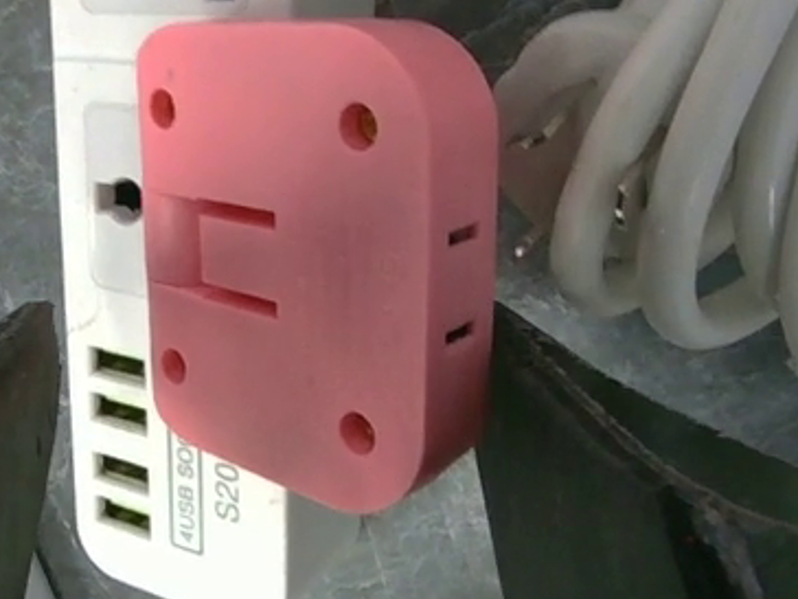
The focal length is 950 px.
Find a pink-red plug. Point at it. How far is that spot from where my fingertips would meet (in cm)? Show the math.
Where the fingertips would meet: at (261, 321), depth ≈ 15.0 cm
Pink-red plug: at (314, 262), depth ≈ 11.6 cm
Forward = object depth − fingertip depth = 11.6 − 15.0 = -3.4 cm
Right of the fingertips ≈ 0.7 cm
Down from the fingertips ≈ -1.1 cm
Distance = √(forward² + right² + down²) = √((-3.4)² + 0.7² + (-1.1)²) = 3.6 cm
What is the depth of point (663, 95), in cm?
11.3
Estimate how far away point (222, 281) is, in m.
0.13
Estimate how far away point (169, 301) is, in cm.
13.4
